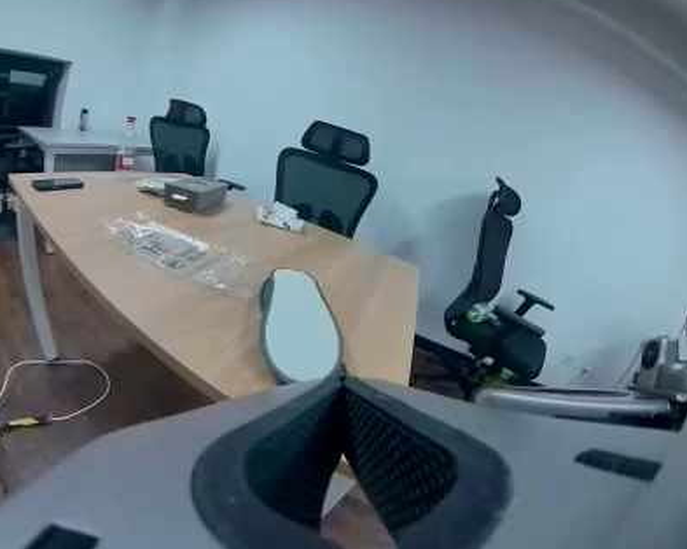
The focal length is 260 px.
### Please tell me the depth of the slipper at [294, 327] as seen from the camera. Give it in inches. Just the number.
13.7

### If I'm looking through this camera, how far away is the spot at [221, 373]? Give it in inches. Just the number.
10.8

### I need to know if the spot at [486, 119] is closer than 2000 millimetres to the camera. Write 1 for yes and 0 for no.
1

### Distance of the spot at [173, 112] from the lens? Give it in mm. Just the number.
1401

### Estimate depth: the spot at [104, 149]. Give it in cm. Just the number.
131.4

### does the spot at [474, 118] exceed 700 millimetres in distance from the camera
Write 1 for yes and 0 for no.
1

